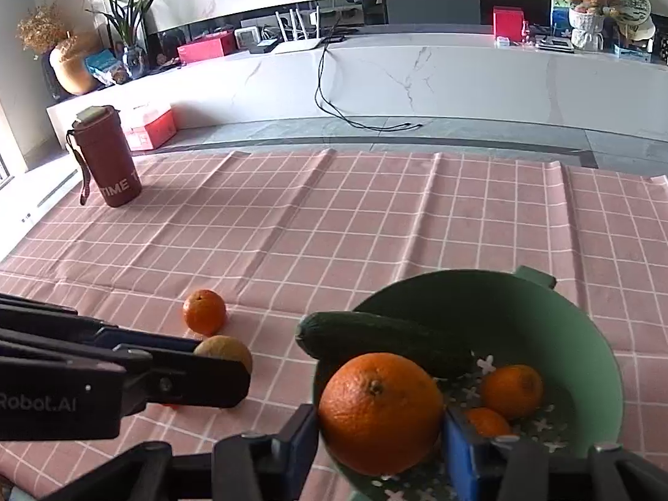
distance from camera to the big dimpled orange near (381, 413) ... 0.127 meters
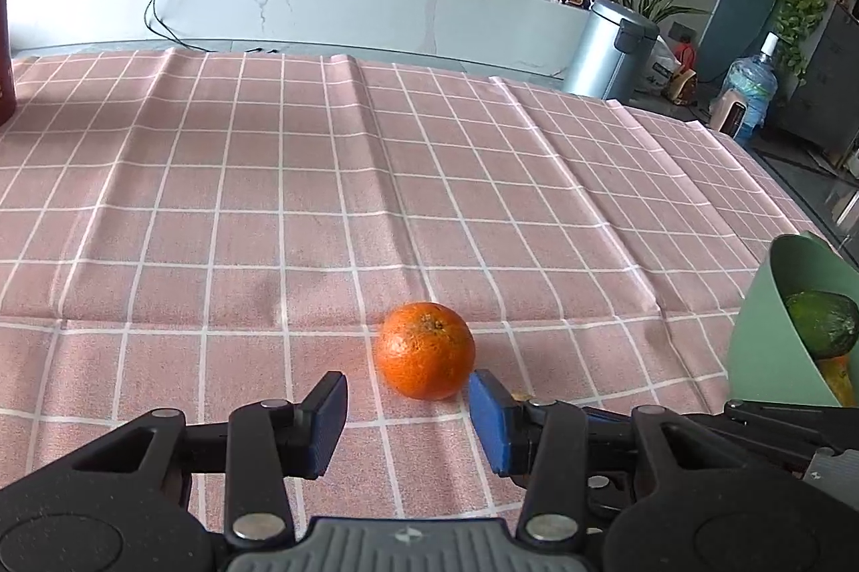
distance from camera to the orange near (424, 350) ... 0.201 meters
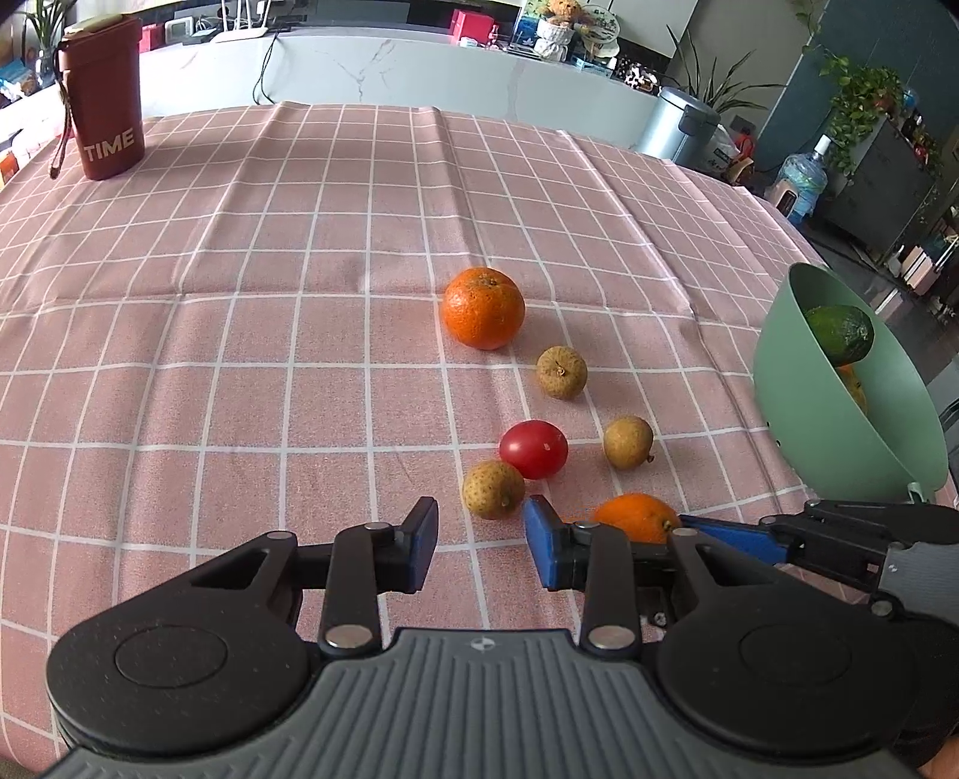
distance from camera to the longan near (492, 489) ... 0.172 meters
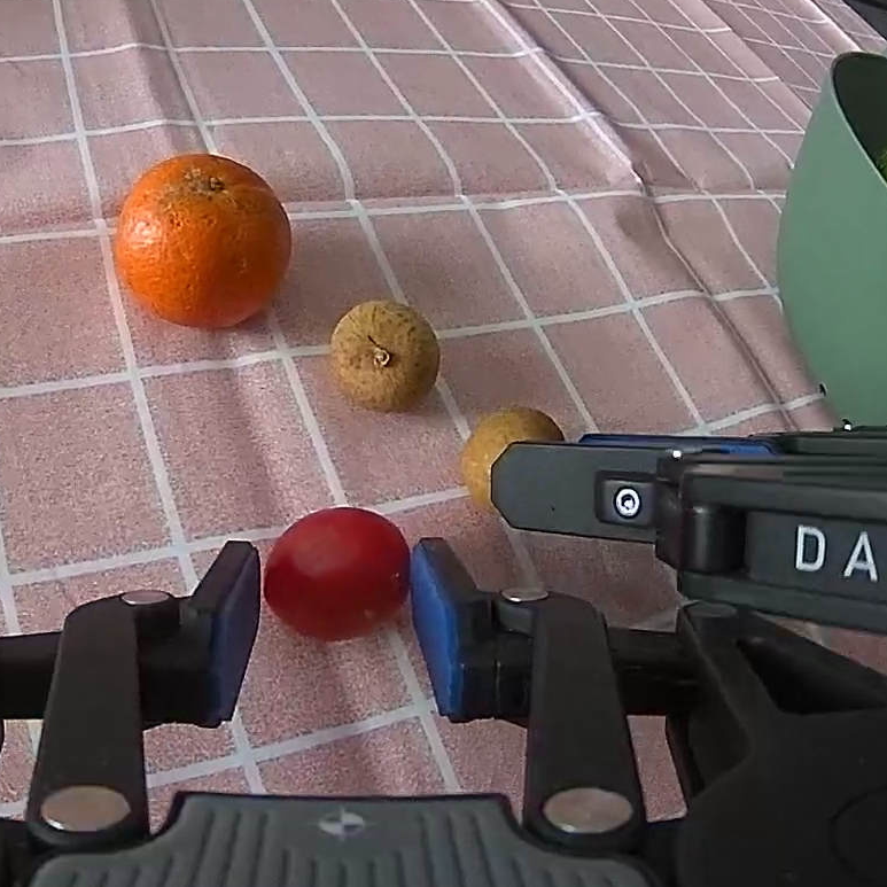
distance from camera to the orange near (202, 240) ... 0.192 meters
